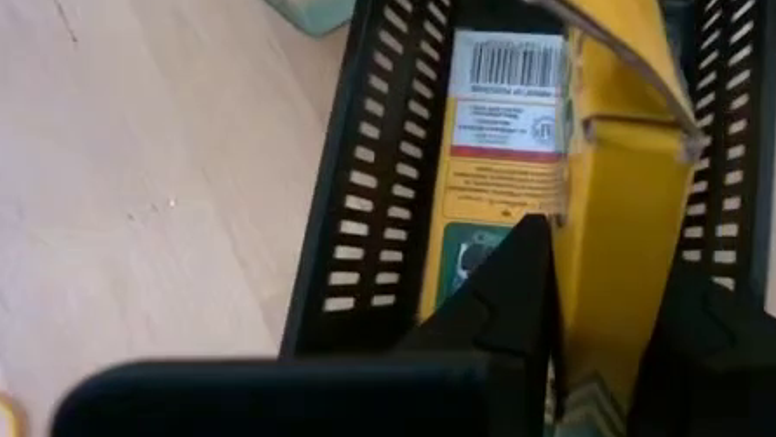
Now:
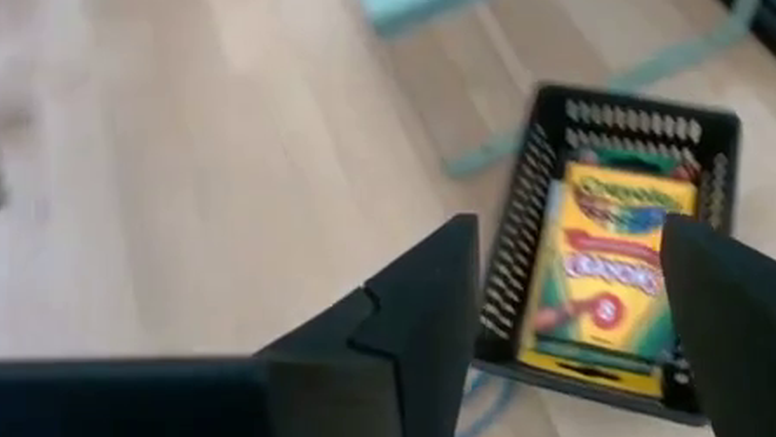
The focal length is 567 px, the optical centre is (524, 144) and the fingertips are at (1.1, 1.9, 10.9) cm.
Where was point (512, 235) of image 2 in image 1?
[369, 143]
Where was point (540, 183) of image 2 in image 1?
[429, 38]
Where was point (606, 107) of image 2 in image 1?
out of view
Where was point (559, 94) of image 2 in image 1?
out of view
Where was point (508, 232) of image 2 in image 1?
[361, 138]
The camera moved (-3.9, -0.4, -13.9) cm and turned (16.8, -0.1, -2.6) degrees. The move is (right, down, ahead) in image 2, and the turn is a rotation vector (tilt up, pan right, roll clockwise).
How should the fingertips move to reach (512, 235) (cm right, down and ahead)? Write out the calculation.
Same point in image 1: (369, 143)
Lens distortion: small
Without the rotation = (369, 143) rotated by (-16.8, 0.1, 2.6) degrees = (360, 306)
Shift in x = 360 − 512 = -152 px
Pixels from centre = 360 − 524 = -164 px
Depth = (focal length × move right − pixels from centre × move ahead) ÷ shift = (567 × (-3.9) − (-164) × (-13.9)) ÷ (-152) = (-2211.3 − 2279.6) ÷ (-152) = -4490.9 ÷ (-152) = 29.5 cm
Right of the camera = (x − centre x) × depth ÷ focal length = (512 − 524) × 29.5 ÷ 567 = -0.6 cm
Down from the camera = (y − centre y) × depth ÷ focal length = (235 − 144) × 29.5 ÷ 567 = 4.7 cm
From the fingertips = (right, down, depth) − fingertips = (-0.6, 4.7, 29.5) − (1.1, 1.9, 10.9) = (-1.7, 2.8, 18.6) cm
Would the fingertips close on that exact spot? no
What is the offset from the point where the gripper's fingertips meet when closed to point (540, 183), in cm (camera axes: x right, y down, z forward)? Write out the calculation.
Same point in image 1: (429, 38)
Lens distortion: small
Without the rotation = (429, 38) rotated by (-16.8, 0.1, 2.6) degrees = (432, 202)
Shift in x = 432 − 540 = -108 px
Pixels from centre = 432 − 524 = -92 px
Depth = (focal length × move right − pixels from centre × move ahead) ÷ shift = (567 × (-3.9) − (-92) × (-13.9)) ÷ (-108) = (-2211.3 − 1278.8) ÷ (-108) = -3490.1 ÷ (-108) = 32.3 cm
Right of the camera = (x − centre x) × depth ÷ focal length = (540 − 524) × 32.3 ÷ 567 = 0.9 cm
Down from the camera = (y − centre y) × depth ÷ focal length = (183 − 144) × 32.3 ÷ 567 = 2.2 cm
From the fingertips = (right, down, depth) − fingertips = (0.9, 2.2, 32.3) − (1.1, 1.9, 10.9) = (-0.2, 0.3, 21.4) cm
Would the fingertips close on that exact spot? no
